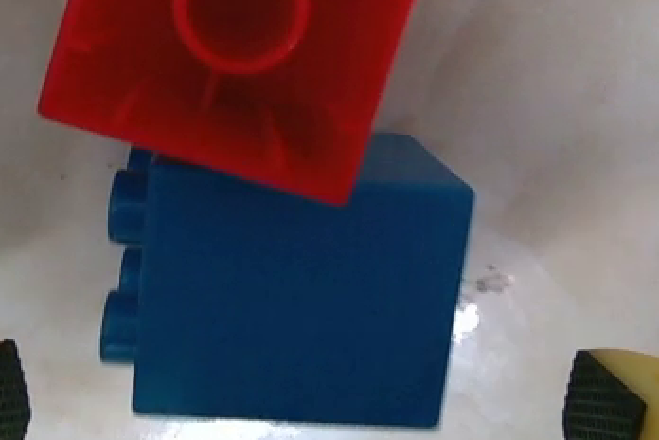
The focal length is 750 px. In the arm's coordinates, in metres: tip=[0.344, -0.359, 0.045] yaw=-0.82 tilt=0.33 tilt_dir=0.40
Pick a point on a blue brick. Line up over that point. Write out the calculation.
Blue brick: pixel (292, 285)
Where the gripper would land: (296, 382)
Error right in the image ≈ -0.001 m
Error up in the image ≈ 0.015 m
Image right, in the arm's axes = (cos(yaw), sin(yaw)) = (cos(-0.82), sin(-0.82)) = (0.682, -0.731)
Image up, in the arm's axes = (-sin(yaw), cos(yaw)) = (0.731, 0.682)
Move = error right · image right + error up · image up = -0.001 · (0.682, -0.731) + 0.015 · (0.731, 0.682) = (0.010, 0.011) m
Goal = tip + move = (0.344, -0.359) + (0.010, 0.011) = (0.354, -0.348) m
Length of the move = √(0.010² + 0.011²) = 0.015 m
Lined up before the move (within 0.02 m)? 0.015 < 0.02, so yes
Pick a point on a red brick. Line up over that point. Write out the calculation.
Red brick: pixel (245, 38)
Where the gripper would land: (296, 382)
Error right in the image ≈ -0.006 m
Error up in the image ≈ 0.044 m
Image right, in the arm's axes = (cos(yaw), sin(yaw)) = (cos(-0.82), sin(-0.82)) = (0.682, -0.731)
Image up, in the arm's axes = (-sin(yaw), cos(yaw)) = (0.731, 0.682)
Move = error right · image right + error up · image up = -0.006 · (0.682, -0.731) + 0.044 · (0.731, 0.682) = (0.028, 0.034) m
Goal = tip + move = (0.344, -0.359) + (0.028, 0.034) = (0.372, -0.325) m
Length of the move = √(0.028² + 0.034²) = 0.044 m
Lined up before the move (within 0.02 m)? 0.044 ≥ 0.02, so no
